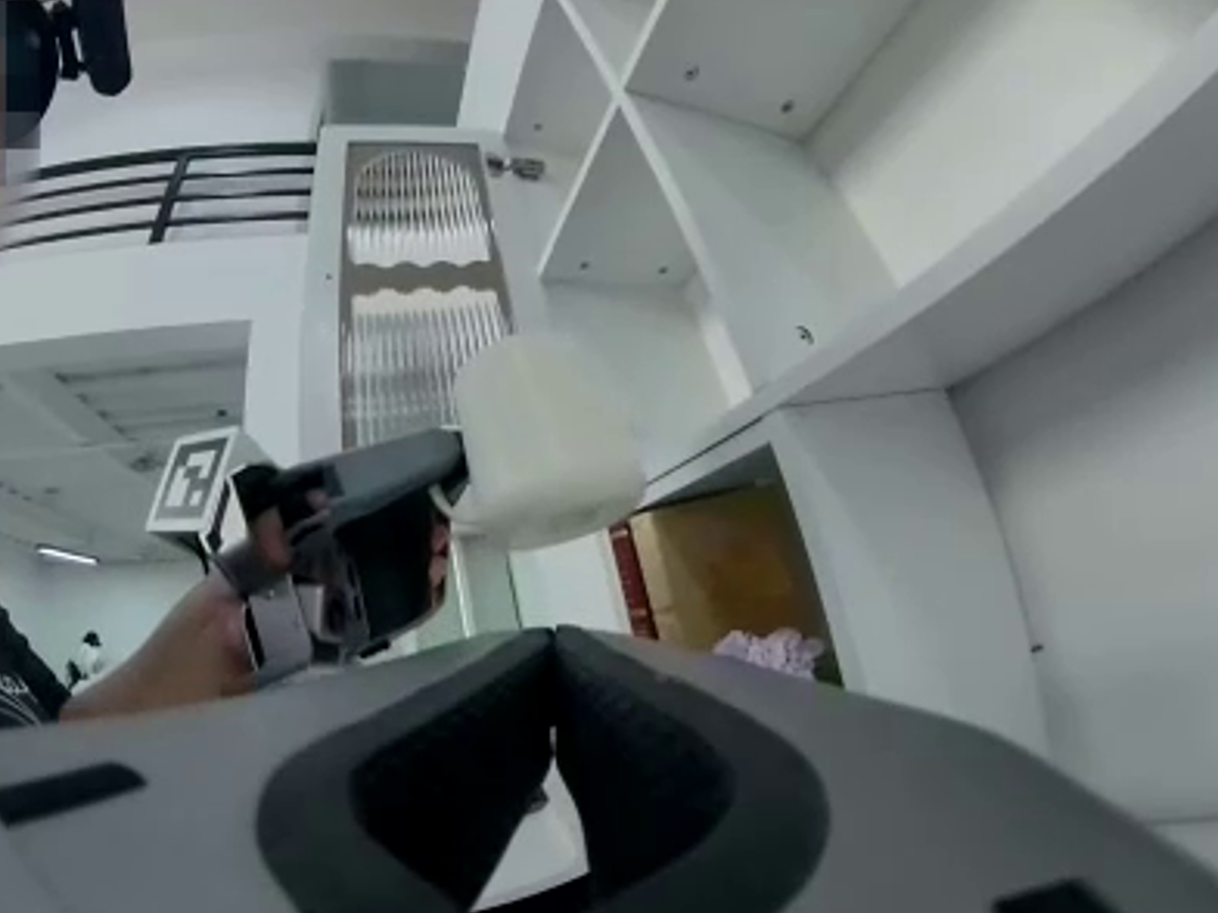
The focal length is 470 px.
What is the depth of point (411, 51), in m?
3.031
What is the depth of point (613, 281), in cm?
65.8
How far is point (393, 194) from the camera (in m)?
0.620
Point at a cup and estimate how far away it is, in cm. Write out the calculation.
Location: (539, 433)
Edge pixels: (463, 437), (634, 442)
Size in the image = √((634 - 463)² + (442 - 437)²) = 171 px
True size ≈ 8.6 cm
Depth = focal length · true size / size in the image = 470 · 8.6 / 171 = 23.6 cm
